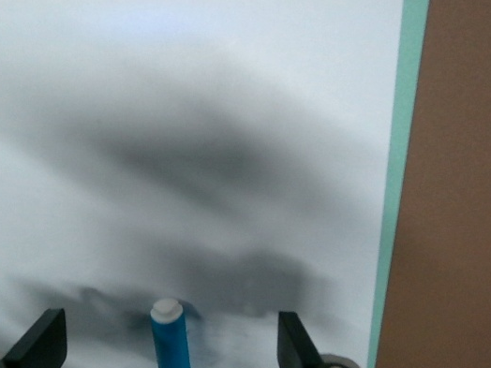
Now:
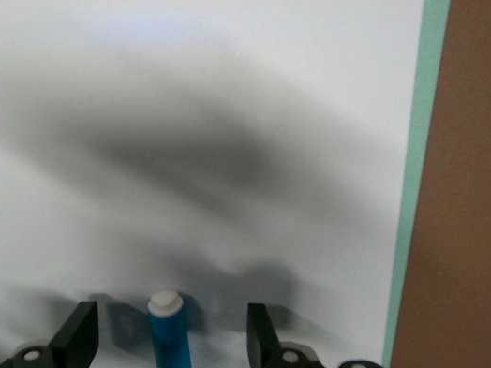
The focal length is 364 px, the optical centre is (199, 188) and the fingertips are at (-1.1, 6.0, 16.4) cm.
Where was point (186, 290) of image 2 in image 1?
[187, 285]
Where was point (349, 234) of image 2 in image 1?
[338, 228]
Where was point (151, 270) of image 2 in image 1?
[153, 263]
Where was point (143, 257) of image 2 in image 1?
[146, 252]
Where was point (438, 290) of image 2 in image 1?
[422, 279]
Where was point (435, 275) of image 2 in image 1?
[419, 265]
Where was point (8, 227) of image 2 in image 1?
[18, 223]
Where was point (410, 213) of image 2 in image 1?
[394, 209]
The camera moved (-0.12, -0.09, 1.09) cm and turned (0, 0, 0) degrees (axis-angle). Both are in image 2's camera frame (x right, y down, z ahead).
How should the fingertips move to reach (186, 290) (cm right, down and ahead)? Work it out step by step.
In image 1: (187, 285)
Lens distortion: small
Without the rotation = (187, 285) rotated by (0, 0, 0) degrees = (187, 285)
Shift in y = 285 − 290 = -5 px, too small to triangulate
Depth by eye ≈ 16.1 cm
Right of the camera = (x − centre x) × depth ÷ focal length = (186 − 199) × 16.1 ÷ 364 = -0.6 cm
Down from the camera = (y − centre y) × depth ÷ focal length = (290 − 188) × 16.1 ÷ 364 = 4.5 cm
Offset = (right, down, depth) − fingertips = (-0.6, 4.5, 16.1) − (-1.1, 6.0, 16.4) = (0.5, -1.5, -0.3) cm
Between the fingers? maybe
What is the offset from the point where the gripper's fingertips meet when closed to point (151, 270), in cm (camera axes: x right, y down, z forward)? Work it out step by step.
In image 1: (153, 263)
Lens distortion: small
Without the rotation = (153, 263) rotated by (0, 0, 0) degrees = (153, 263)
Shift in y = 263 − 270 = -7 px, too small to triangulate
Depth by eye ≈ 15.9 cm
Right of the camera = (x − centre x) × depth ÷ focal length = (151 − 199) × 15.9 ÷ 364 = -2.1 cm
Down from the camera = (y − centre y) × depth ÷ focal length = (270 − 188) × 15.9 ÷ 364 = 3.6 cm
Offset = (right, down, depth) − fingertips = (-2.1, 3.6, 15.9) − (-1.1, 6.0, 16.4) = (-1.0, -2.4, -0.5) cm
Between the fingers? no
